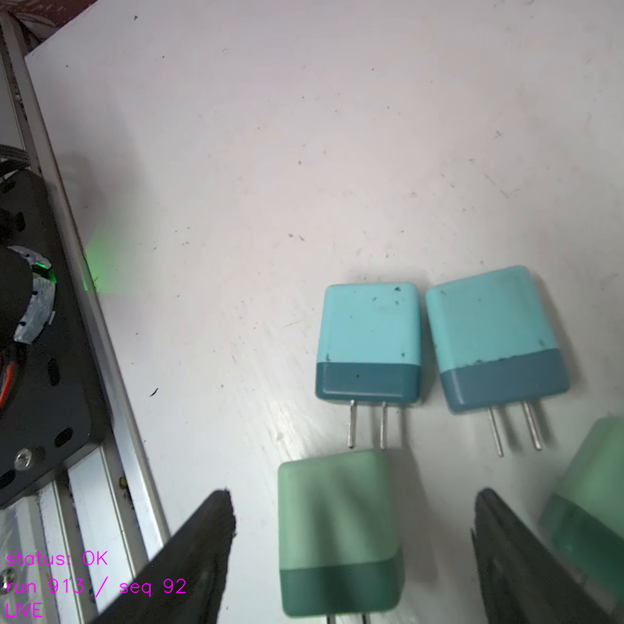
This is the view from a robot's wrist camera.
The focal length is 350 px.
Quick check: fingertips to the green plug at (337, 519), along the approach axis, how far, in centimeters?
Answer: 1.5 cm from the fingertips.
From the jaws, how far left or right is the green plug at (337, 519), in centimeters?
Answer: It comes to 0.4 cm to the left.
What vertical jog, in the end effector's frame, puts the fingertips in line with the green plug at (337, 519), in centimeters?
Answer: Around 2.8 cm down, I think.
